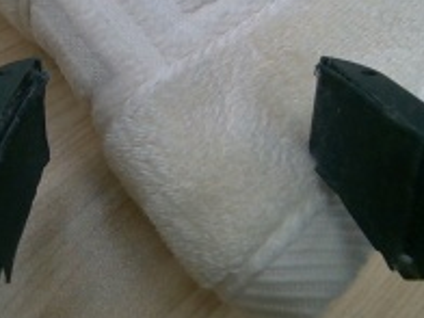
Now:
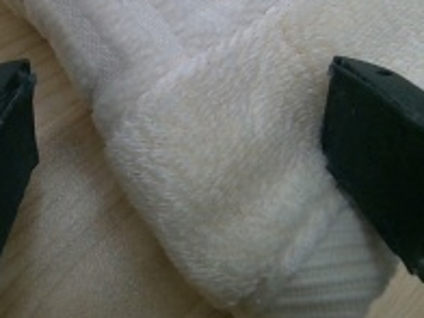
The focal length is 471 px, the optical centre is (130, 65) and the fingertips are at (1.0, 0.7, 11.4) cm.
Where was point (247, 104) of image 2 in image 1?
[221, 104]
